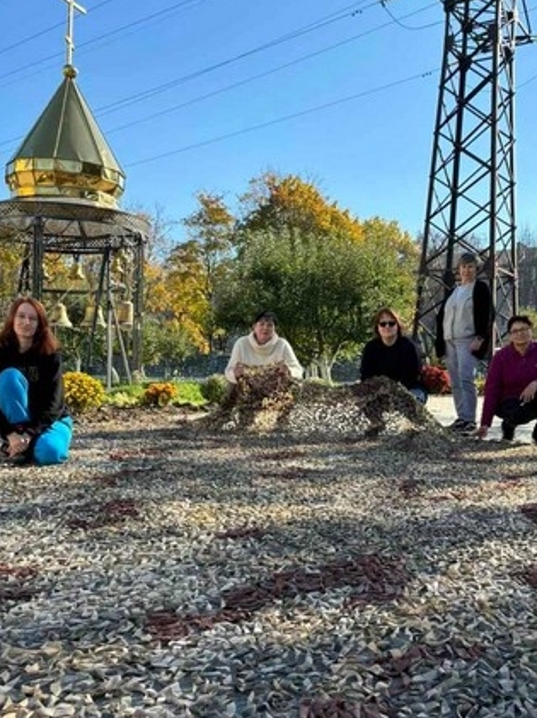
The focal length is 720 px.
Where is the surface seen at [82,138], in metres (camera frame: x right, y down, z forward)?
(-3.43, -4.03, 13.61)

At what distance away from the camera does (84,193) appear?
13381 mm

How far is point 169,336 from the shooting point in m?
29.1

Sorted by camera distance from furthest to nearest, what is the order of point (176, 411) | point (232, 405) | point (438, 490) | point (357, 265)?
1. point (357, 265)
2. point (176, 411)
3. point (232, 405)
4. point (438, 490)

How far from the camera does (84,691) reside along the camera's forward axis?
1827mm

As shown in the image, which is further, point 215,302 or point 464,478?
point 215,302

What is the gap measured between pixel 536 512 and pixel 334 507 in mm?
1140

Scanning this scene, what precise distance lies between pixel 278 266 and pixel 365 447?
11095 millimetres

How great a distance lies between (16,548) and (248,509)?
1.33 m

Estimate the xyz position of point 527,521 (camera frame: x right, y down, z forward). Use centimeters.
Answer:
(140, 88, 385)

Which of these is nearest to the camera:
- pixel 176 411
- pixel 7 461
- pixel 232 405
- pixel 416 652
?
pixel 416 652

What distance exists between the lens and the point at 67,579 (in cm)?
277

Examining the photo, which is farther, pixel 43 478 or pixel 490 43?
pixel 490 43

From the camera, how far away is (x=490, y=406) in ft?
22.7

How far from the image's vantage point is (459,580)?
2.79 meters

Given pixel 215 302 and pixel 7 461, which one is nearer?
pixel 7 461

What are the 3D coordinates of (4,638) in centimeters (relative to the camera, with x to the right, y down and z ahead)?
(-82, 86, 217)

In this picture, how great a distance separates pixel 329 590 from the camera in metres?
2.65

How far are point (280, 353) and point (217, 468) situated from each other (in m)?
2.55

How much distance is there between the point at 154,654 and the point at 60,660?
0.87 feet

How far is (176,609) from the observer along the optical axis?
2.42 metres

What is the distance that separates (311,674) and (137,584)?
0.99 m

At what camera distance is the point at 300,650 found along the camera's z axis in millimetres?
2089
